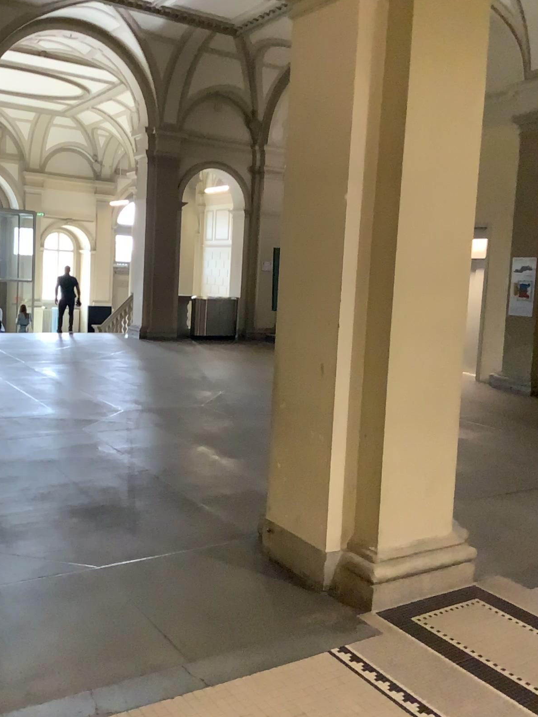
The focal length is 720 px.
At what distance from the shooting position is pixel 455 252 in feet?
12.2

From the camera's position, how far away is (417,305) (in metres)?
3.64

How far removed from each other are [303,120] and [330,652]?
2638 millimetres

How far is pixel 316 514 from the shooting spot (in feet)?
12.7

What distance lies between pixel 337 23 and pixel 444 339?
1720 mm

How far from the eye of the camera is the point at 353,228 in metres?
3.67

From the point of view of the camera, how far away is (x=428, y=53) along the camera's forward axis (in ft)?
11.5

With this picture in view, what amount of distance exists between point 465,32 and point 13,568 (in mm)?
3633

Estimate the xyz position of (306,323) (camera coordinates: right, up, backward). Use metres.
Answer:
(0.20, 0.19, -3.87)

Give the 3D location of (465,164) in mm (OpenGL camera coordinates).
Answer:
(1029, 1019, -3742)

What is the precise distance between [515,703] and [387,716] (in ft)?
1.74

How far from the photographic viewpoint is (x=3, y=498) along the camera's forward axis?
4.83m

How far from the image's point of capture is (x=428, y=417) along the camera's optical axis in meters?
3.76

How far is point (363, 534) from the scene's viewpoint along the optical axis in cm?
381

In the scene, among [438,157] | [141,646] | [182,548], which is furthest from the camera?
[182,548]

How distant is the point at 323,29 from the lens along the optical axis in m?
3.67

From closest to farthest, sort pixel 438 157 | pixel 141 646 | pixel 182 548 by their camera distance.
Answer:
pixel 141 646 → pixel 438 157 → pixel 182 548

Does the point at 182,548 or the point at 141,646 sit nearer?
the point at 141,646

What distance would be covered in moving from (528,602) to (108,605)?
83.5 inches

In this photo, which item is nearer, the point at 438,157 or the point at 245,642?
the point at 245,642

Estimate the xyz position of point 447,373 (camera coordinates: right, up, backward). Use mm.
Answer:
(933, -76, -3766)

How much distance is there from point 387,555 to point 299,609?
21.0 inches
